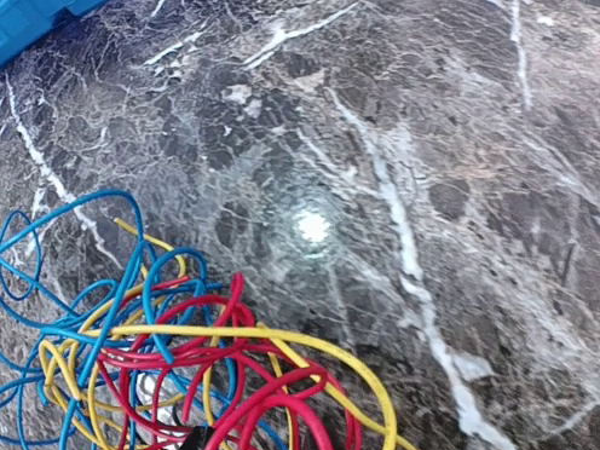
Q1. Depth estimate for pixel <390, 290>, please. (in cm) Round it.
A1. 14 cm

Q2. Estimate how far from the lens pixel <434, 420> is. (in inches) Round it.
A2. 5 in

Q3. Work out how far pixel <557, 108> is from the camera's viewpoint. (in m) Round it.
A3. 0.15 m

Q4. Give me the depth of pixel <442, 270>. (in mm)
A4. 134 mm

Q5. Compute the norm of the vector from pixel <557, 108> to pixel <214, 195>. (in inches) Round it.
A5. 6 in

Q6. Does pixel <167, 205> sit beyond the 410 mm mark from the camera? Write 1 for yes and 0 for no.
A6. 0

